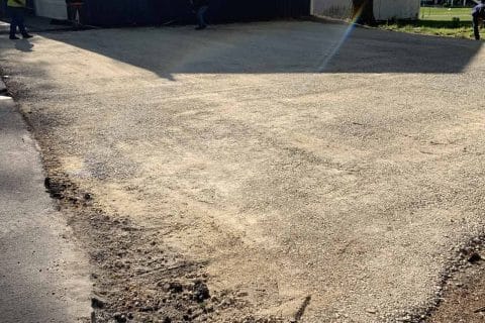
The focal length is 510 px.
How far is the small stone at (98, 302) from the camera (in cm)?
303.7
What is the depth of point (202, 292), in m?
3.162
